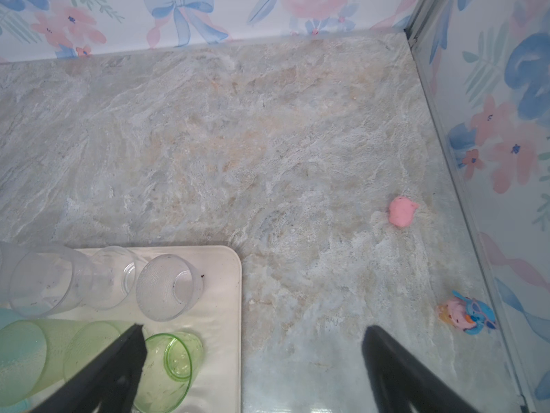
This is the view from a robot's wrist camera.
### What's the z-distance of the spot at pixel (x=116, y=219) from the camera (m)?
0.39 m

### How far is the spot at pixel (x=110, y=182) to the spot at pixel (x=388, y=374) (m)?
0.48 m

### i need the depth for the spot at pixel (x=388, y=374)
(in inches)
3 in

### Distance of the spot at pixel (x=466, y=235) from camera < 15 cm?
no

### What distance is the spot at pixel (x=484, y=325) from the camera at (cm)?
28 cm

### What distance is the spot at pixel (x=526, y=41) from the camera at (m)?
0.35 m

